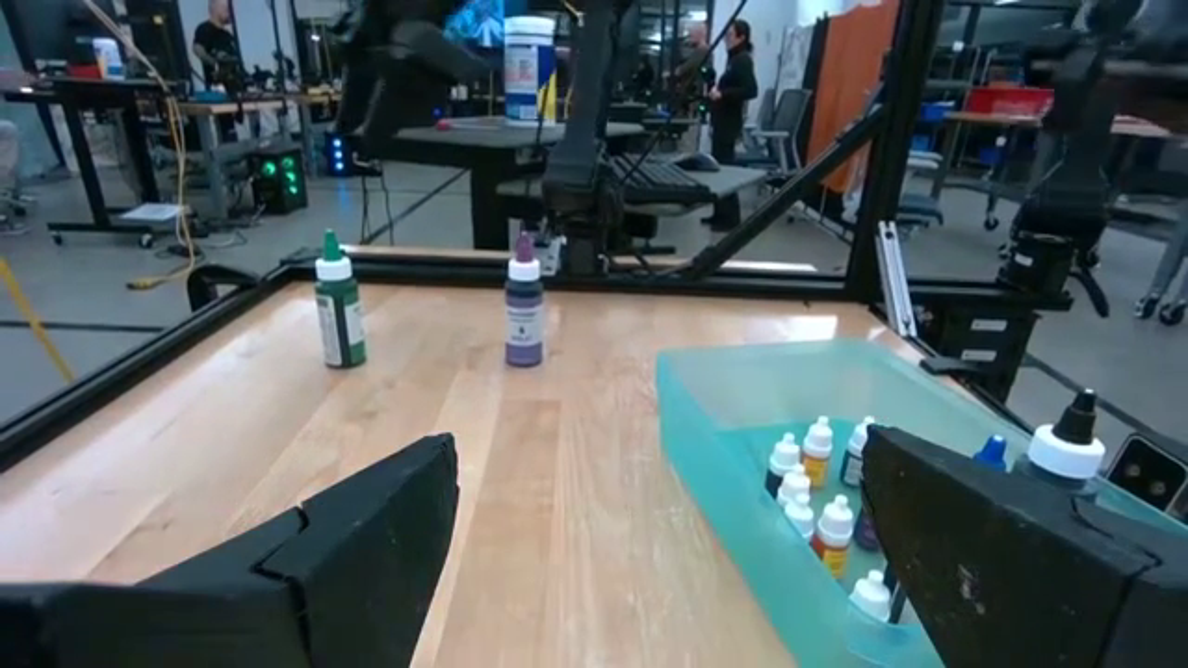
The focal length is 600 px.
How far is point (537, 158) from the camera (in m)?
1.058
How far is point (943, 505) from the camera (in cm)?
8.2
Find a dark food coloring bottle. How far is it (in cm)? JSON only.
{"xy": [1066, 453], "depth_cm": 28.7}
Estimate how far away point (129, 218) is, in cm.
346.0
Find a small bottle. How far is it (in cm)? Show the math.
Position in the image: (819, 442)
Edge pixels: (817, 420), (817, 487)
Span in the image = 487 - 420 = 67 px
True span ≈ 4.5 cm
Depth = focal length · true span / span in the image = 600 · 4.5 / 67 = 40.3 cm
